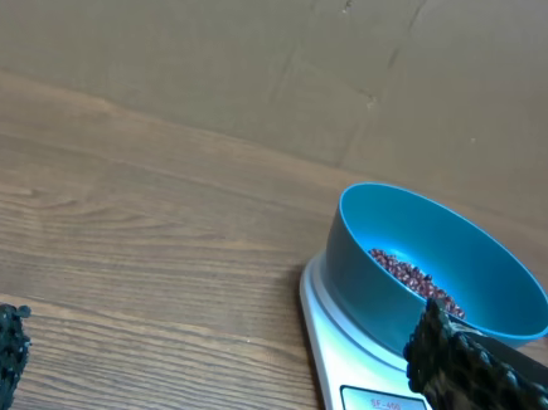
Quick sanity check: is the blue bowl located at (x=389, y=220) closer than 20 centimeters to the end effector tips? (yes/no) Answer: no
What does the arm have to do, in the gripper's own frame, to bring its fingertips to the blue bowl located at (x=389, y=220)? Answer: right: 15.8 centimeters / down: 13.3 centimeters / forward: 26.9 centimeters
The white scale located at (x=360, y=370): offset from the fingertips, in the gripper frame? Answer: right: 9.8 centimeters / down: 17.8 centimeters / forward: 13.5 centimeters
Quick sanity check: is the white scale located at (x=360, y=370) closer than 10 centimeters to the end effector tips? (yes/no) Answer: no
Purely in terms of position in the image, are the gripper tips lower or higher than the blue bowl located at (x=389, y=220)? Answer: lower
